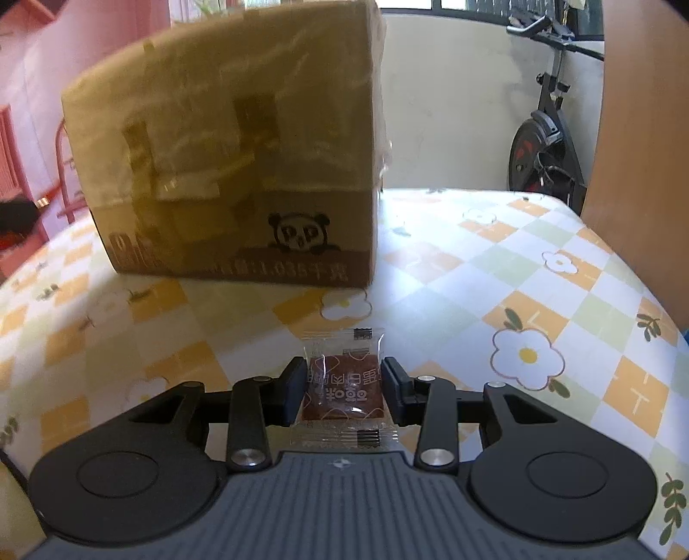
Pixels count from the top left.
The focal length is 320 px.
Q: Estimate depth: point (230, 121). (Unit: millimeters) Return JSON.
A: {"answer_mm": 187}
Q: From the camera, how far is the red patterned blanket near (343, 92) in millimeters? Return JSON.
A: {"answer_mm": null}
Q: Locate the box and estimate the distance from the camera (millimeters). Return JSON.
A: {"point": [233, 142], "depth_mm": 197}
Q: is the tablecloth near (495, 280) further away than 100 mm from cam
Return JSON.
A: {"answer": true}
